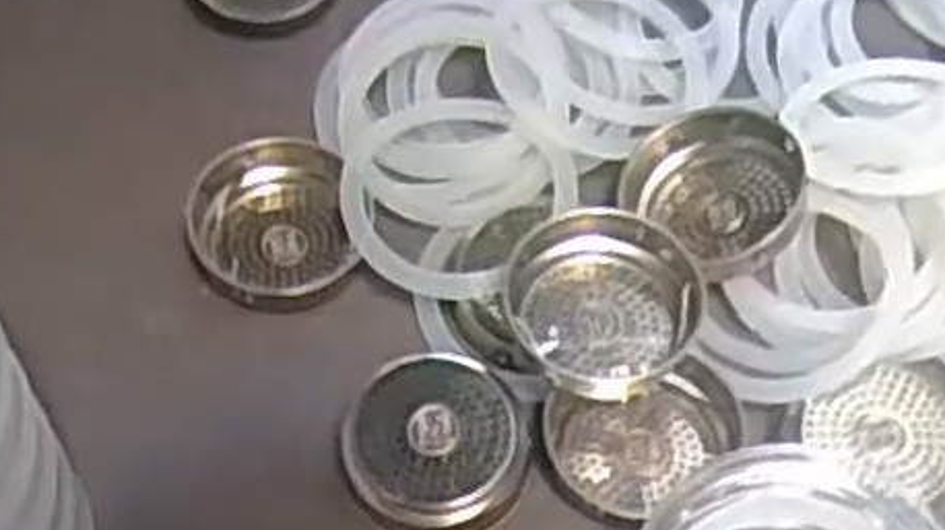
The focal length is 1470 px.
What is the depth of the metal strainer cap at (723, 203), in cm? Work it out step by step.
Edge pixels: (649, 133), (784, 244)
True span: about 4.3 cm
Span in pixels = sqrt((784 - 649)^2 + (244 - 133)^2) = 175 px
Depth = focal length * true span / span in pixels = 1470 * 4.3 / 175 = 36.1 cm
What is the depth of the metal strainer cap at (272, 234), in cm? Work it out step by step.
Edge pixels: (186, 243), (352, 244)
True span: about 4.1 cm
Span in pixels = sqrt((352 - 186)^2 + (244 - 243)^2) = 166 px
Depth = focal length * true span / span in pixels = 1470 * 4.1 / 166 = 36.3 cm
